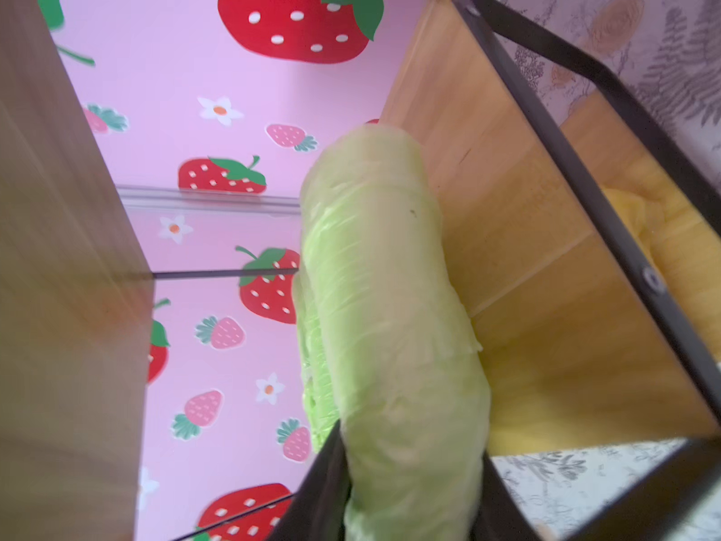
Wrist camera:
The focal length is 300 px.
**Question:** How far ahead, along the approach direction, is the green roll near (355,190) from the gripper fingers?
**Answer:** around 31 mm

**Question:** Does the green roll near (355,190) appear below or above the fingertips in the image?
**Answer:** above

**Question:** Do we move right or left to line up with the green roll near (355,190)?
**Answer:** left

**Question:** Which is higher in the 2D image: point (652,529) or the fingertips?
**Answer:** the fingertips

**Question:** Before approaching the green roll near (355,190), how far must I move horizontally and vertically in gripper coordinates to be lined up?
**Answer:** 14 mm left, then 65 mm up

